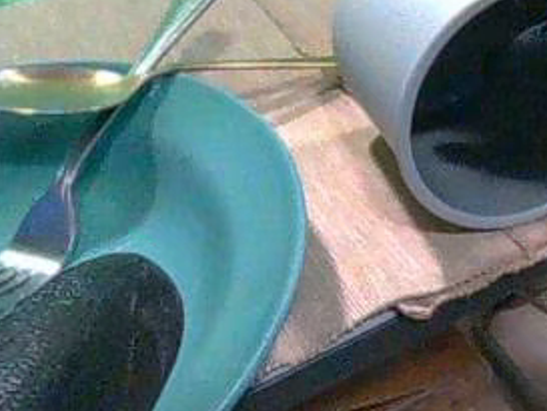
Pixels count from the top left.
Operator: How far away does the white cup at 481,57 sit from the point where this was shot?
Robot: Somewhere near 26.6 centimeters.
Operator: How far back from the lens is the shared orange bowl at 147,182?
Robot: I can't spot any shared orange bowl.
